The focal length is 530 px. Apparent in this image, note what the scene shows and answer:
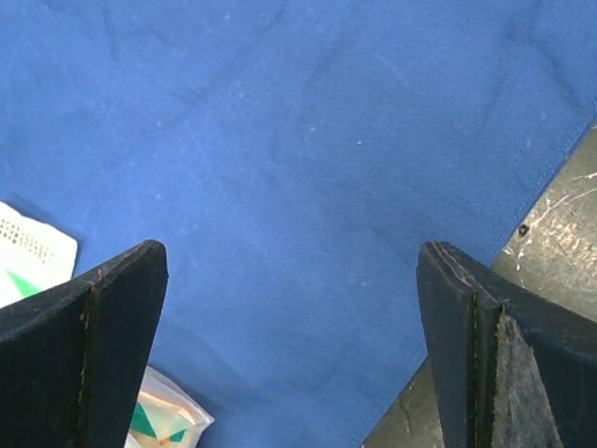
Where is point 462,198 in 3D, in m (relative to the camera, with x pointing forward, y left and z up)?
(0.222, -0.069, 0.011)

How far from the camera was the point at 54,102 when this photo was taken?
28.1cm

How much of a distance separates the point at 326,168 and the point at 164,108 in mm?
88

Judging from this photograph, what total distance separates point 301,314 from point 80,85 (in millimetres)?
164

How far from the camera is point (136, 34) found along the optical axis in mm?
267

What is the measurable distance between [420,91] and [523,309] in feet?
0.507

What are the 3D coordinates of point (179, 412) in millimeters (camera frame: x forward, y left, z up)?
(233, 50, -80)

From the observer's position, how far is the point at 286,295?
243 mm

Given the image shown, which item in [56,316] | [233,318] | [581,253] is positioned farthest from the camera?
[233,318]

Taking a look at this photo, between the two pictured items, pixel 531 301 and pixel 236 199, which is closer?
pixel 531 301

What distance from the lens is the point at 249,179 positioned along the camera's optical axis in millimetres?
249

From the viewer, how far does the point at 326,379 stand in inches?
9.38

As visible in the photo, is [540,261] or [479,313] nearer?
[479,313]

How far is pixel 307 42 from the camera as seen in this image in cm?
24.2

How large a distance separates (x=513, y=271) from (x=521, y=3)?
11.3cm

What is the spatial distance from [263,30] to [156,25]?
0.058 m

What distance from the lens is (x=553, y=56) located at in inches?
8.34

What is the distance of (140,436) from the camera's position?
0.235m

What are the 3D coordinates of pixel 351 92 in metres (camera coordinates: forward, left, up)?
(0.236, -0.024, 0.059)

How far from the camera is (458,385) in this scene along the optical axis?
11.1 cm

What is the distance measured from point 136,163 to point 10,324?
0.621 feet

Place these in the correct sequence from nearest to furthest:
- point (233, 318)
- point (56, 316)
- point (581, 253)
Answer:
point (56, 316) → point (581, 253) → point (233, 318)

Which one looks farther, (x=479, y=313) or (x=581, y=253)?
(x=581, y=253)
